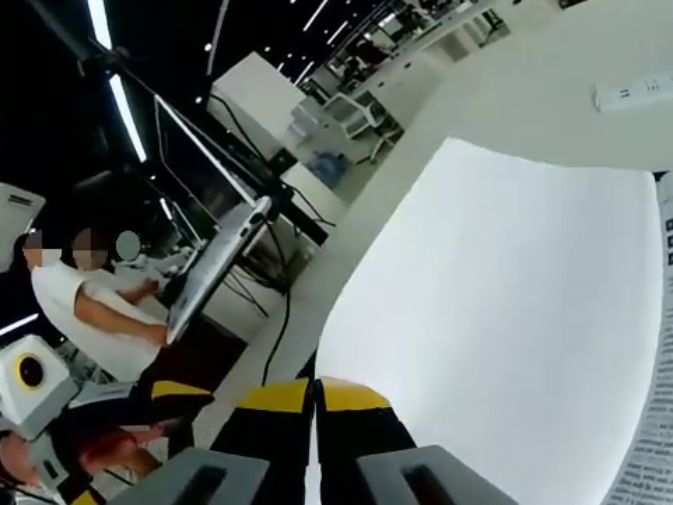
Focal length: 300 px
Distance of the spot at pixel x=316, y=87 from the lens?
Answer: Approximately 458.2 centimeters.
Distance of the spot at pixel x=305, y=225 from the lens?
Answer: Approximately 62.1 centimeters.
Distance of the spot at pixel x=339, y=181 from the lens?
Answer: Approximately 380.2 centimeters.
Distance of the spot at pixel x=525, y=312 from the lens?
Answer: Approximately 15.5 centimeters.
Distance of the spot at pixel x=560, y=304 from the lens?
Answer: Approximately 13.8 centimeters.
Distance of the spot at pixel x=225, y=307 from the lens?
Answer: Approximately 172.0 centimeters.
What distance is there between the spot at pixel x=525, y=312 and the spot at pixel x=225, y=307?
Answer: It's about 178.4 centimeters.
